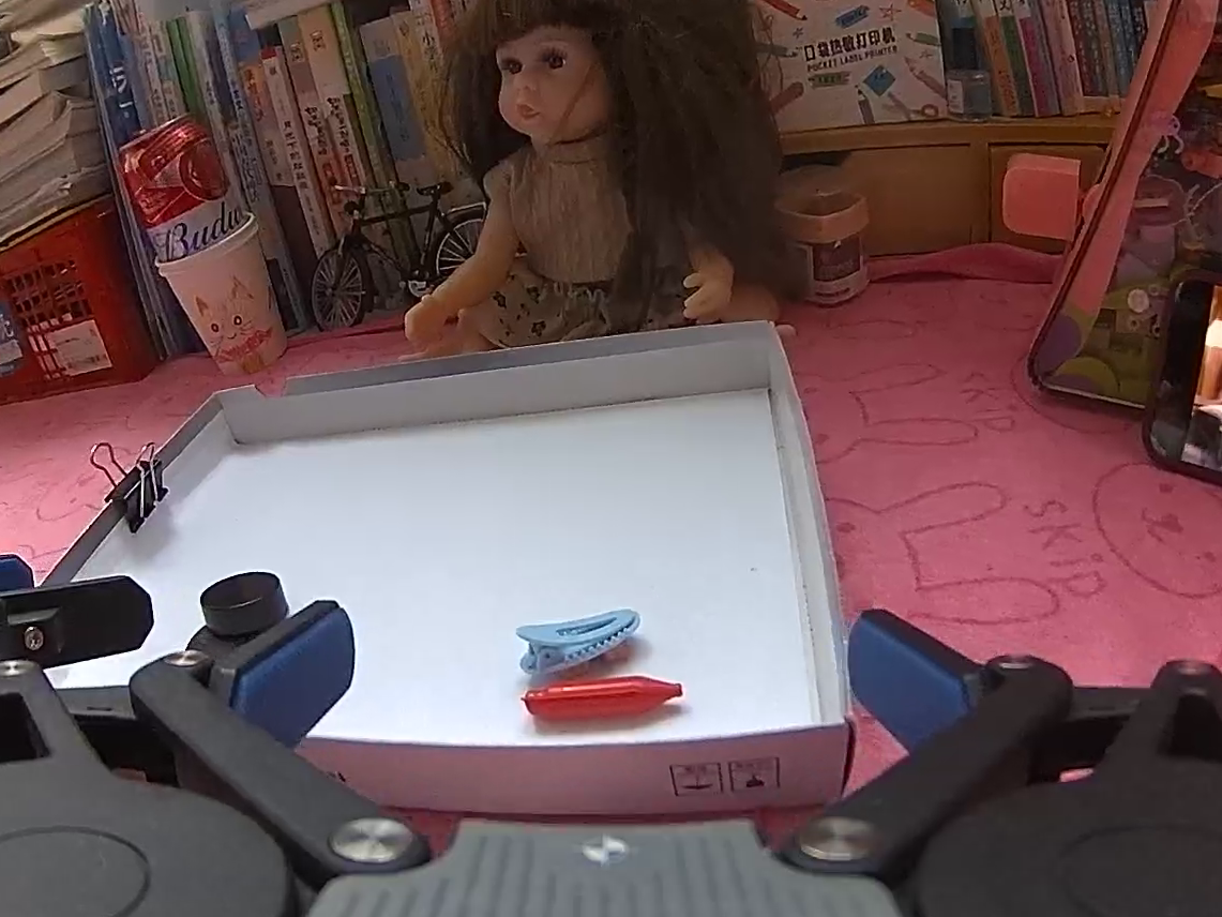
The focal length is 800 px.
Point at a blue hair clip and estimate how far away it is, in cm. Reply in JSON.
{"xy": [555, 643], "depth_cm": 23.8}
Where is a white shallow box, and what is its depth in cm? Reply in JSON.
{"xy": [471, 497], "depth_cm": 33.8}
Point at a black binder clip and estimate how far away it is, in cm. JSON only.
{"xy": [138, 487], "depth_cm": 33.2}
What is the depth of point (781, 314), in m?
0.451
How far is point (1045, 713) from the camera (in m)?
0.074
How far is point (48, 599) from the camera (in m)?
0.162
